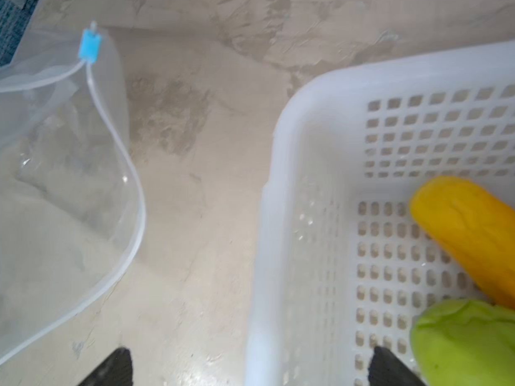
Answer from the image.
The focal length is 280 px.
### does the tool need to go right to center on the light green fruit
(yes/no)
Yes.

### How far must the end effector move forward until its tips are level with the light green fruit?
2.8 centimeters or so.

